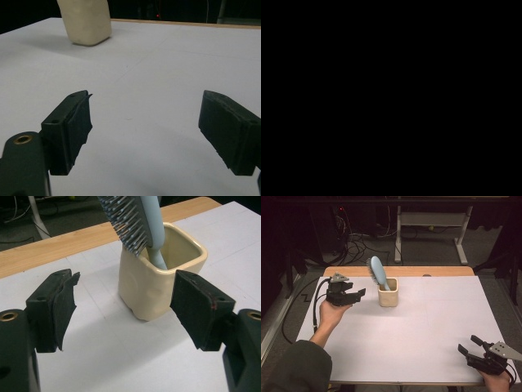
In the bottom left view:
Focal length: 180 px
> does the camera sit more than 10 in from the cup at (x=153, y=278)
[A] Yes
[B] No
[B] No
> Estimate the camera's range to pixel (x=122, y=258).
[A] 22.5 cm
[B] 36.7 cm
[A] 22.5 cm
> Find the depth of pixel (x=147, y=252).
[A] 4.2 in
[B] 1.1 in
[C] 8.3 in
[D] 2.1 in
[C] 8.3 in
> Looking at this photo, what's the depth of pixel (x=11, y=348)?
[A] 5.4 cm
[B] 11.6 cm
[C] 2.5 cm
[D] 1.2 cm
[A] 5.4 cm
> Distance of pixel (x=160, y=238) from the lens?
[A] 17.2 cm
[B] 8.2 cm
[A] 17.2 cm
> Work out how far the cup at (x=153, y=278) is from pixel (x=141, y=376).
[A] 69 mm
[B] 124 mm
[B] 124 mm
